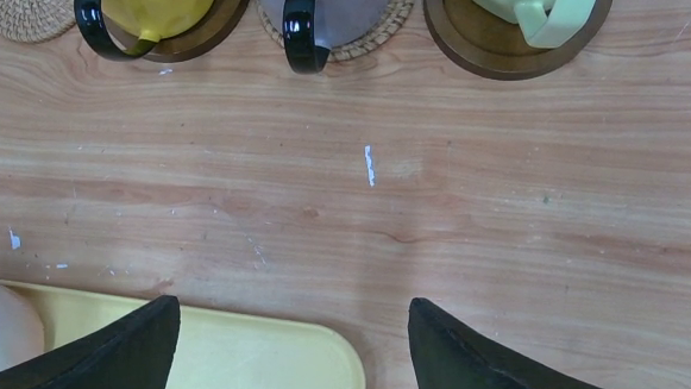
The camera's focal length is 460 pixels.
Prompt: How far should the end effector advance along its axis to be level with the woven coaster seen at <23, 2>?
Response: 270 mm ahead.

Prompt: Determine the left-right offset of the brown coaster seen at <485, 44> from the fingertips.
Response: Something like 112 mm right.

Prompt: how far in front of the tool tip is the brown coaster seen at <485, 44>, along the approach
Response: 193 mm ahead.

